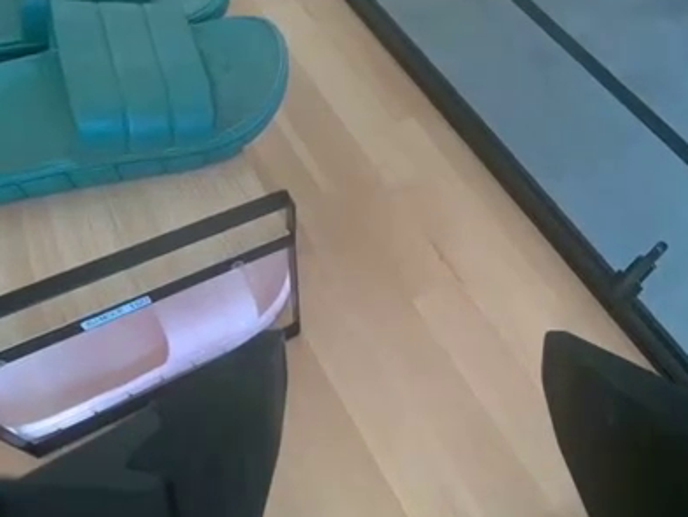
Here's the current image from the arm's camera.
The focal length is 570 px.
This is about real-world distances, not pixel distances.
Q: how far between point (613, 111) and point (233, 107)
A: approx 1.770 m
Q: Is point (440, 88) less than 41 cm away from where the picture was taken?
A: nope
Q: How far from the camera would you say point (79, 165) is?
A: It's 0.323 m away.
